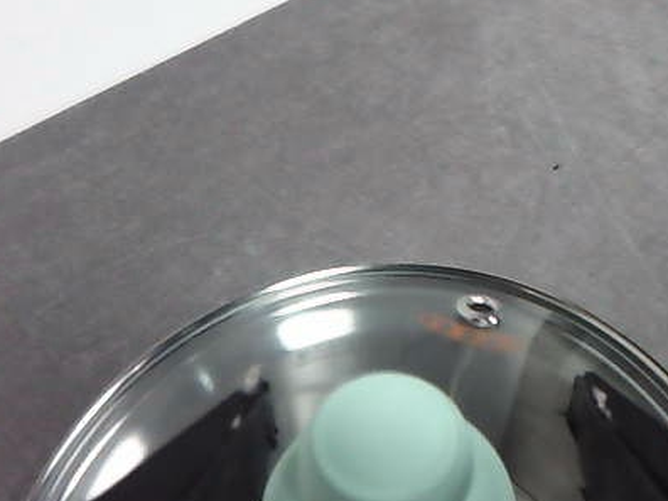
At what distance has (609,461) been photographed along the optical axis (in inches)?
3.85

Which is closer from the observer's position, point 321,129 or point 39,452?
point 39,452

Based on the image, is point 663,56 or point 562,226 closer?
point 562,226

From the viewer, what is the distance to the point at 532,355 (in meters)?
0.206

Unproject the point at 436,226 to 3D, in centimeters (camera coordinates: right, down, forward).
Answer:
(5.8, -1.3, 43.4)

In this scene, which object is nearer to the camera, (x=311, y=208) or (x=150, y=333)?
(x=150, y=333)

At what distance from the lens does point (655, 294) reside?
1.272ft

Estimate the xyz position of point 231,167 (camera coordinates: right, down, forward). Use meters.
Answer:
(-0.063, -0.051, 0.483)

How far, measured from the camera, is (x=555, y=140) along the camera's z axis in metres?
0.481

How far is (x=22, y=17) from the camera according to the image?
0.491m

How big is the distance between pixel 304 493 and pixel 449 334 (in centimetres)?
8.4

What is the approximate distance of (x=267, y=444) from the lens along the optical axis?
0.122m

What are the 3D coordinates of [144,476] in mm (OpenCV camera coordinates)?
(-22, 26, 95)

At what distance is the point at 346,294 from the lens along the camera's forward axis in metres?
0.220

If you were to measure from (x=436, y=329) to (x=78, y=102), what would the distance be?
1.330 feet

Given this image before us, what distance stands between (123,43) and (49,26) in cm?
5.4

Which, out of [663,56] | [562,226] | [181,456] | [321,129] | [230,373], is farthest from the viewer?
[663,56]

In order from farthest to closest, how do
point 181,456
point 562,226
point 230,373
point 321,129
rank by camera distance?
point 321,129 > point 562,226 > point 230,373 > point 181,456

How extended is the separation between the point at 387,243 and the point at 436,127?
0.367ft

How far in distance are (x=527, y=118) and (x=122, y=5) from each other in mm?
283

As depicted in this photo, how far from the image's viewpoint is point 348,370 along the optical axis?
0.214 m

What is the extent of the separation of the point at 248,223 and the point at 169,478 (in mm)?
358

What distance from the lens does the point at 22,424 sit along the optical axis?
0.365m
